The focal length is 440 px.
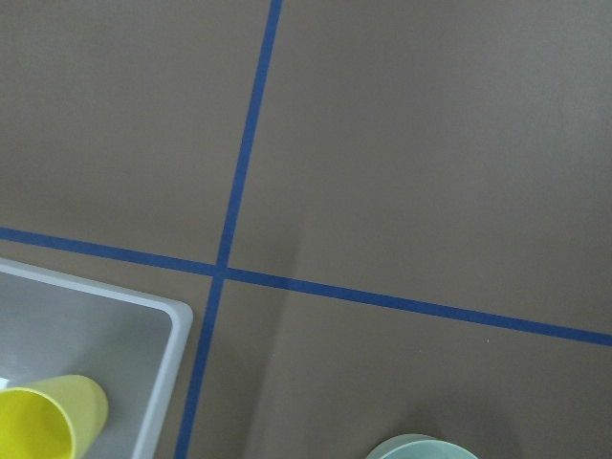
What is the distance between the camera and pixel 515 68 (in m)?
0.411

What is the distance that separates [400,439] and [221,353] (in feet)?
0.527

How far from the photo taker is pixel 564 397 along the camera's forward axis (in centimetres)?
38.5

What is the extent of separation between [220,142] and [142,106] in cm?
7.4

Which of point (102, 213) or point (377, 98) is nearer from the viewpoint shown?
point (102, 213)

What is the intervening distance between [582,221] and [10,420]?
19.45 inches

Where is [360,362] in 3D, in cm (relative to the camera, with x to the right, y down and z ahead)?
(4.6, 11.1, 37.6)

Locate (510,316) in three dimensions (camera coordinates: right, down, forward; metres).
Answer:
(0.178, 0.074, 0.388)

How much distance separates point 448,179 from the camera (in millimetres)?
396

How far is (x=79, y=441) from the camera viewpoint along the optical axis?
0.295 m

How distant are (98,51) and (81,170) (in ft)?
0.350

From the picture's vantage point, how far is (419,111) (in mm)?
400

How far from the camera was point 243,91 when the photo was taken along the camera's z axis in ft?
1.285

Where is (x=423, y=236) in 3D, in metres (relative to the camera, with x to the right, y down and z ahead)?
(0.102, 0.004, 0.390)

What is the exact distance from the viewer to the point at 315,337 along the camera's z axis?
0.376m

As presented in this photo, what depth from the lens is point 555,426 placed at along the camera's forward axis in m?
0.382

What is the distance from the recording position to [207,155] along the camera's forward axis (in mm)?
384

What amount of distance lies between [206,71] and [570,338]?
397 millimetres

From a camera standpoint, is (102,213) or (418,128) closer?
(102,213)

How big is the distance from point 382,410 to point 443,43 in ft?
1.086
